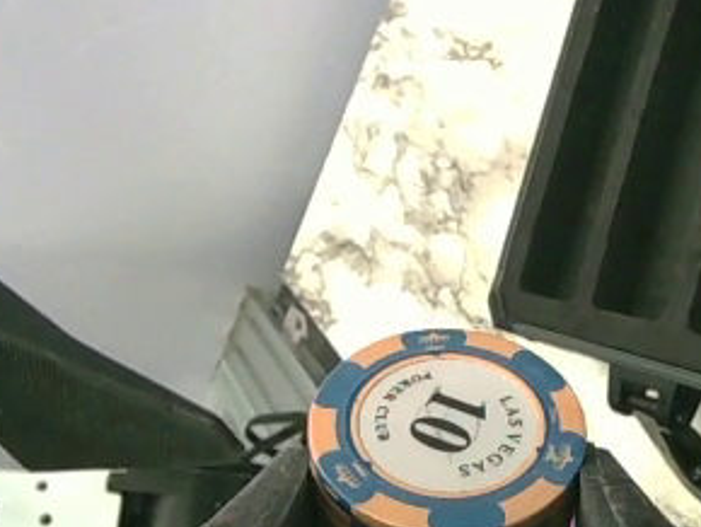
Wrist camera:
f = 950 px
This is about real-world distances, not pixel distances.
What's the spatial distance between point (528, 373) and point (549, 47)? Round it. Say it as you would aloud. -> Forty-three centimetres
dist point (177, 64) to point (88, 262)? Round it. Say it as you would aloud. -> Seventeen centimetres
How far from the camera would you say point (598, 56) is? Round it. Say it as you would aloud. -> Forty-two centimetres
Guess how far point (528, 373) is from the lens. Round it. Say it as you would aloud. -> Fourteen centimetres
